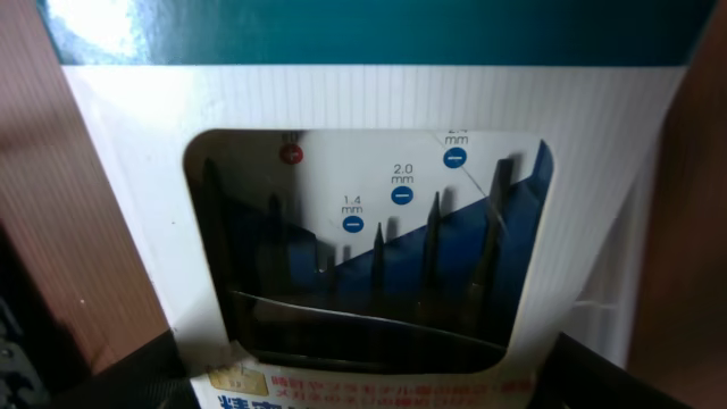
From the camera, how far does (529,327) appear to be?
64mm

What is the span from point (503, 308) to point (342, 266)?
0.103 feet

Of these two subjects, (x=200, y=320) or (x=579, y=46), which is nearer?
(x=579, y=46)

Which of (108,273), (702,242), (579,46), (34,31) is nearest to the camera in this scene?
(579,46)

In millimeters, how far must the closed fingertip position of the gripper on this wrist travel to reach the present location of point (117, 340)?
326

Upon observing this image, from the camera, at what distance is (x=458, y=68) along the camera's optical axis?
45mm

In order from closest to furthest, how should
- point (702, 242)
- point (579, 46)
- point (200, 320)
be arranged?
point (579, 46)
point (200, 320)
point (702, 242)

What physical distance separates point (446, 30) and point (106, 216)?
1.018 feet

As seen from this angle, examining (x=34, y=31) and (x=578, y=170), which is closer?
(x=578, y=170)

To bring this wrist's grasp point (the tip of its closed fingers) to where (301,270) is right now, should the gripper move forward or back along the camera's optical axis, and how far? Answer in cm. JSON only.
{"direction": "back", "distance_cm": 2.2}

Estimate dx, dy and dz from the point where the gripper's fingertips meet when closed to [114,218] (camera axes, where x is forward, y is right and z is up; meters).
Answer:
(0.182, -0.186, 0.023)

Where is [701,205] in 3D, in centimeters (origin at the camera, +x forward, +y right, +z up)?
(23.9, 22.4, -0.2)

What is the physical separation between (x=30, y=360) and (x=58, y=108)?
0.217m

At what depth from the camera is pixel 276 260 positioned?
7.1cm

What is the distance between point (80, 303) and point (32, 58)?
7.74 inches

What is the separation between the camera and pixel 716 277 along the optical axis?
0.258 m

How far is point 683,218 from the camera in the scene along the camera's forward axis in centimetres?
24.4

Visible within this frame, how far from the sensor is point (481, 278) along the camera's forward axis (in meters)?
0.070

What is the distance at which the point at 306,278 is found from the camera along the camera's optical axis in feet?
0.241

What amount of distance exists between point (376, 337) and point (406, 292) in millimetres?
10

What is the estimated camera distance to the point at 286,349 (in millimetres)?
71

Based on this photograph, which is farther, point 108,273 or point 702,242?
point 108,273

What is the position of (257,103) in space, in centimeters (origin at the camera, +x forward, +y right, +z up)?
(4.8, -1.3, 1.3)

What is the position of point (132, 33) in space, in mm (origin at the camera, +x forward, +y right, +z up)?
(45, -28, 21)

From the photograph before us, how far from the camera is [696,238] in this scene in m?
0.248

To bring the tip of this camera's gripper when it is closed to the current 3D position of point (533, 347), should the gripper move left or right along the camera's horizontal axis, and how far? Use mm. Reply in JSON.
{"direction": "right", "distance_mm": 31}

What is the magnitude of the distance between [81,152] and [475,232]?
292mm
